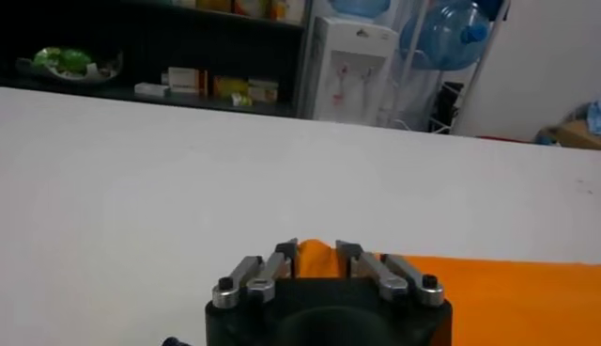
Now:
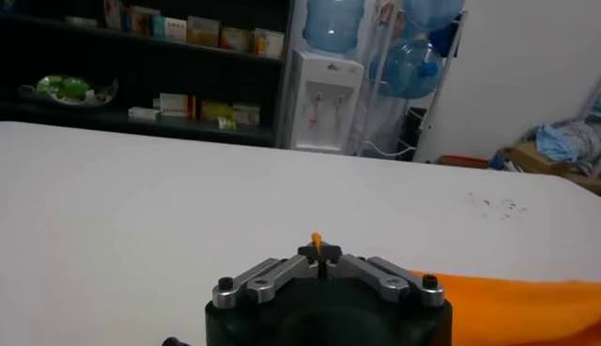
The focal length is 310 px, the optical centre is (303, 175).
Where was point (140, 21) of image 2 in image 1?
out of view
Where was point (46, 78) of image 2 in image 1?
[44, 50]
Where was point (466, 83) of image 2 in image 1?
[509, 53]
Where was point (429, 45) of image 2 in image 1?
[474, 5]
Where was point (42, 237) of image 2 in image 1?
out of view
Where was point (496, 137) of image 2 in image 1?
[539, 116]
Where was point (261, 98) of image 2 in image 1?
[280, 72]
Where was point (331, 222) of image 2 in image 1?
[408, 225]
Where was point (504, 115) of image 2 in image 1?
[551, 90]
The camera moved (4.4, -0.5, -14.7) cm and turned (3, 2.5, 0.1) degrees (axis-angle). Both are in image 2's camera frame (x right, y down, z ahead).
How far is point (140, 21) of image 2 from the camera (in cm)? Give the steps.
Match in image 1: out of view, so can't triangulate
Estimated depth ~ 144.9 cm
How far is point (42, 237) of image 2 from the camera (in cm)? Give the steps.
Match in image 1: out of view, so can't triangulate
Estimated depth ~ 31.4 cm
